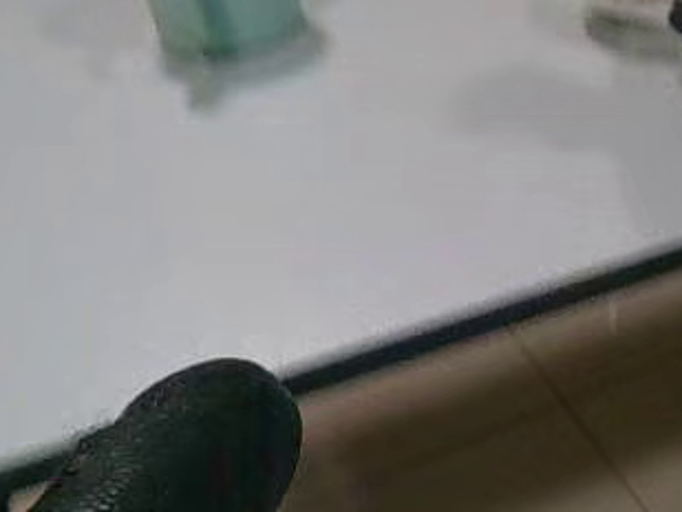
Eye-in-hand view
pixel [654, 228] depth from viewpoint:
0.32 m.
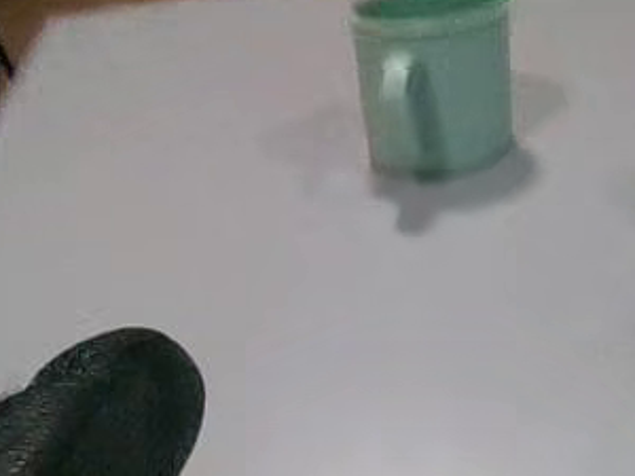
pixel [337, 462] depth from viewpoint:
0.27 m.
